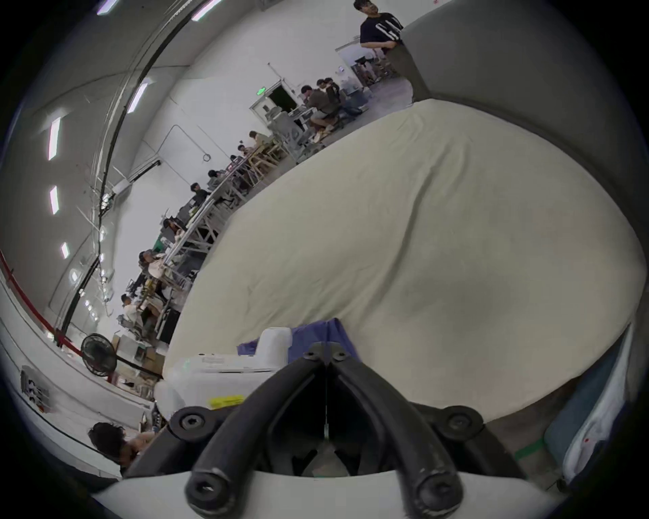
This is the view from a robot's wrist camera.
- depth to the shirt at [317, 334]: 36.5 cm
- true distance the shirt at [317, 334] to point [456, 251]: 31.3 cm
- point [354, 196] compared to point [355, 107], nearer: Point [354, 196]
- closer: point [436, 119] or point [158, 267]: Point [436, 119]
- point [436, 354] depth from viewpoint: 23.5 cm
